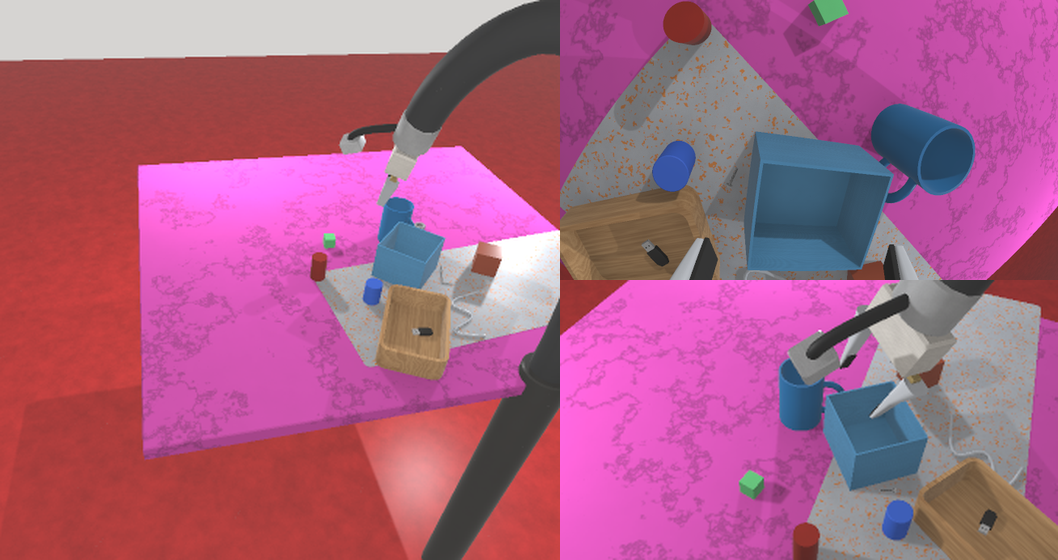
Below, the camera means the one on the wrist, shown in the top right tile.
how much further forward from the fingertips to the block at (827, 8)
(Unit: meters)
Still 0.209 m.
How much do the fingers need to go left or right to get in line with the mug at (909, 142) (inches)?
3.2 in to the right, approximately.
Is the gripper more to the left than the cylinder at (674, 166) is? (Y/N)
N
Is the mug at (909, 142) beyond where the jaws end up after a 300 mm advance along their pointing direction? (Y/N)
N
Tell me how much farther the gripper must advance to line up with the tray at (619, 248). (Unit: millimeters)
Still 99 mm.
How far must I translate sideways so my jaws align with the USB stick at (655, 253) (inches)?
Just about 7.6 in to the left.
